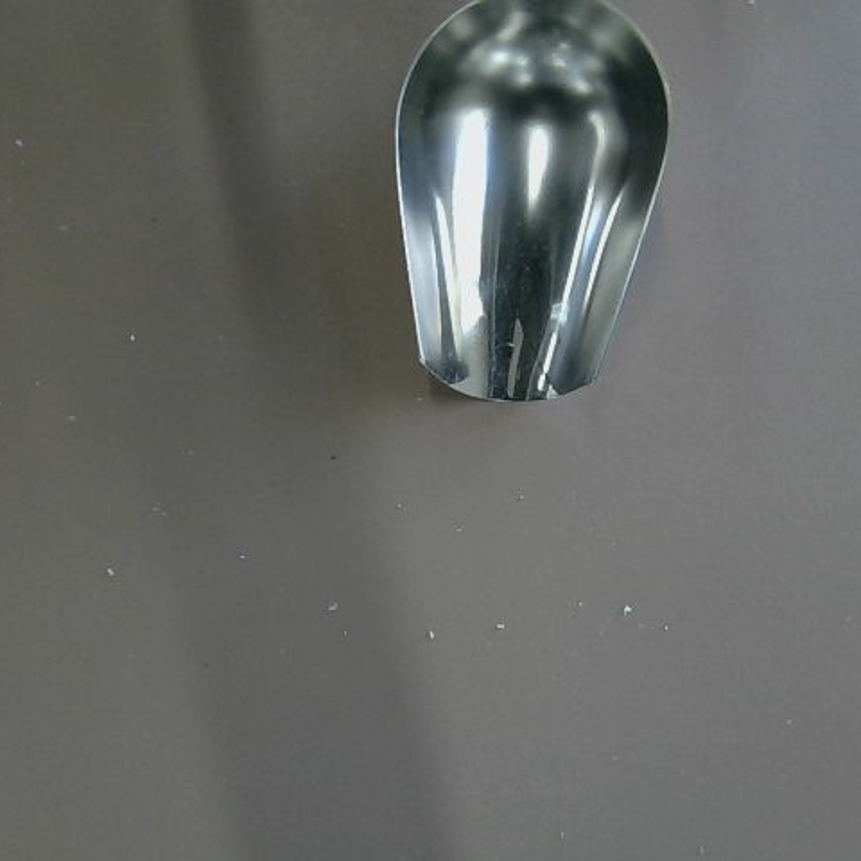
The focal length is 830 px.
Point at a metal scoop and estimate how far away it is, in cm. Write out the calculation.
Position in the image: (535, 99)
Edges: (400, 200), (653, 200)
Size in the image = 653 - 400 = 253 px
Actual size ≈ 9.2 cm
Depth = focal length × actual size / size in the image = 830 × 9.2 / 253 = 30.2 cm
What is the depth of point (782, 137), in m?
0.325
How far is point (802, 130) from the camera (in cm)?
32.4
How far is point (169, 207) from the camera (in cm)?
34.1
